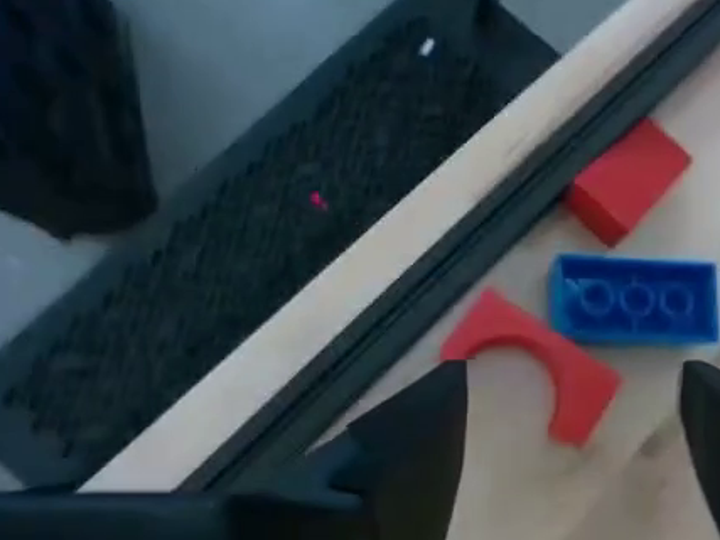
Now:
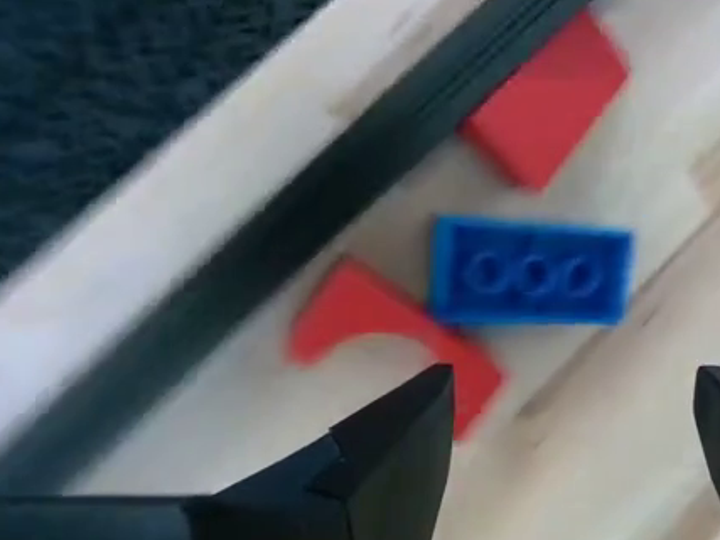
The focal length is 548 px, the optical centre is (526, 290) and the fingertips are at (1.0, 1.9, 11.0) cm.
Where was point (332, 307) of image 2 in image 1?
[478, 317]
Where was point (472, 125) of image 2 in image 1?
[569, 197]
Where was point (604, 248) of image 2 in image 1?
[693, 277]
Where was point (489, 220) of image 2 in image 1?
[592, 257]
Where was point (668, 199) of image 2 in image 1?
out of view
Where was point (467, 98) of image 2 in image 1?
[564, 177]
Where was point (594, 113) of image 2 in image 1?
[668, 183]
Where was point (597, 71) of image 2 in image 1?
[664, 155]
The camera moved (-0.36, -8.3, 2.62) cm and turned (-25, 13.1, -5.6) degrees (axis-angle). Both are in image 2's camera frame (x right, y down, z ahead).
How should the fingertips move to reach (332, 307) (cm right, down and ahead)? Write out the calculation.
Match in image 1: (478, 317)
Lens distortion: small
With the camera's turn undone = (478, 317) rotated by (25, -13.1, 5.6) degrees = (345, 48)
Disparity in y = 48 − 307 = -259 px
Pixels from centre = 48 − 290 = -242 px
Depth = (focal length × move down − pixels from centre × move ahead) ÷ disparity = (548 × (-8.3) − (-242) × 2.62) ÷ (-259) = (-4548.4 − (-634.04)) ÷ (-259) = -3914.36 ÷ (-259) = 15.1 cm
Right of the camera = (x − centre x) × depth ÷ focal length = (332 − 526) × 15.1 ÷ 548 = -5.3 cm
Down from the camera = (y − centre y) × depth ÷ focal length = (307 − 290) × 15.1 ÷ 548 = 0.5 cm
Offset = (right, down, depth) − fingertips = (-5.3, 0.5, 15.1) − (1.0, 1.9, 11.0) = (-6.3, -1.4, 4.1) cm
Would the fingertips close on that exact spot? no
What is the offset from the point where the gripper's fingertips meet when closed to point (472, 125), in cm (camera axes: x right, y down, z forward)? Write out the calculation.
Match in image 1: (569, 197)
Lens distortion: small
With the camera's turn undone = (569, 197) rotated by (25, -13.1, 5.6) degrees = (461, -92)
Disparity in y = -92 − 125 = -217 px
Pixels from centre = -92 − 290 = -382 px
Depth = (focal length × move down − pixels from centre × move ahead) ÷ disparity = (548 × (-8.3) − (-382) × 2.62) ÷ (-217) = (-4548.4 − (-1000.84)) ÷ (-217) = -3547.56 ÷ (-217) = 16.3 cm
Right of the camera = (x − centre x) × depth ÷ focal length = (472 − 526) × 16.3 ÷ 548 = -1.6 cm
Down from the camera = (y − centre y) × depth ÷ focal length = (125 − 290) × 16.3 ÷ 548 = -4.9 cm
Offset = (right, down, depth) − fingertips = (-1.6, -4.9, 16.3) − (1.0, 1.9, 11.0) = (-2.6, -6.8, 5.3) cm
Would the fingertips close on that exact spot? no
